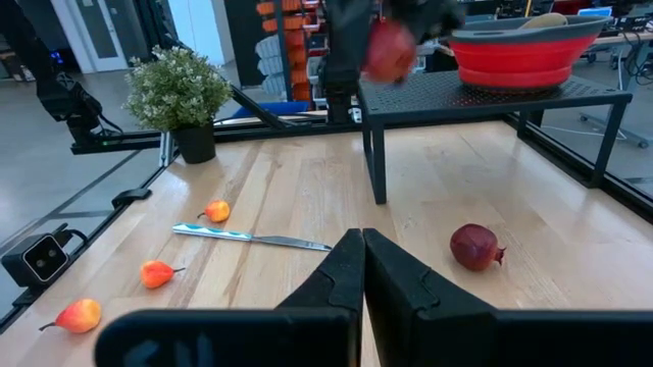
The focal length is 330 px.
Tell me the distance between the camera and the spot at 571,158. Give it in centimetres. 51
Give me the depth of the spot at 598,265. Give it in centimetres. 34
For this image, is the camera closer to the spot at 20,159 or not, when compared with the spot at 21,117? Yes.
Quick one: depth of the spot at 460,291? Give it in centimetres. 6
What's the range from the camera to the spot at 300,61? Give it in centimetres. 280
